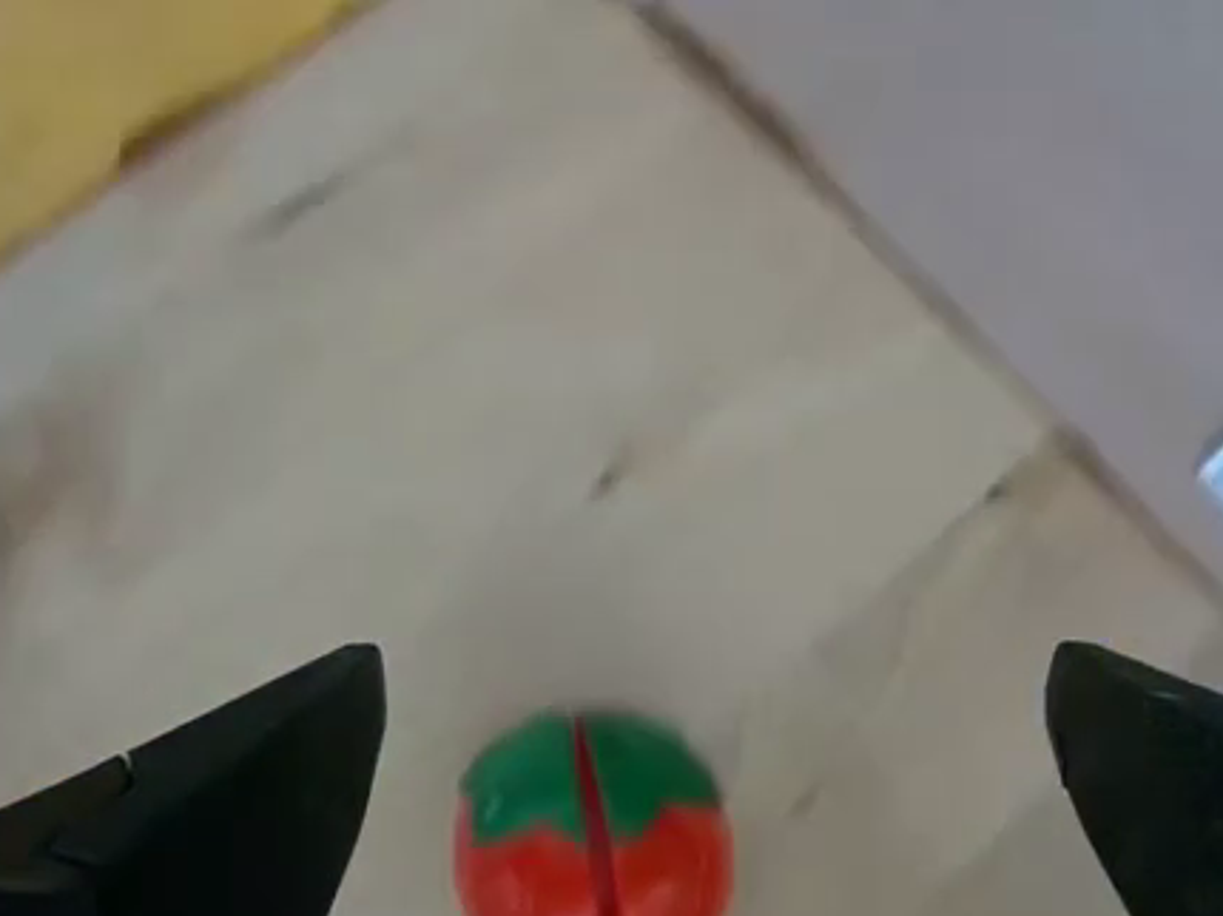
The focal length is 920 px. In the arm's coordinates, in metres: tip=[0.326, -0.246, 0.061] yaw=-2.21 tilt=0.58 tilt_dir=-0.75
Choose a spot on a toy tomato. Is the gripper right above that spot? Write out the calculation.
Toy tomato: pixel (593, 834)
Going straight down, the gripper lands at: (648, 697)
Offset right in the image ≈ -0.010 m
Offset up in the image ≈ -0.020 m
Image right, in the arm's axes = (cos(yaw), sin(yaw)) = (cos(-2.21), sin(-2.21)) = (-0.597, -0.803)
Image up, in the arm's axes = (-sin(yaw), cos(yaw)) = (0.803, -0.597)
Move = offset right × image right + offset up × image up = -0.010 × (-0.597, -0.803) + (-0.020) × (0.803, -0.597) = (-0.010, 0.020) m
Goal = tip + move = (0.326, -0.246) + (-0.010, 0.020) = (0.316, -0.226) m
Length of the move = √((-0.010)² + 0.020²) = 0.022 m
Lined up (within 0.02 m)? 0.022 ≥ 0.02, so no
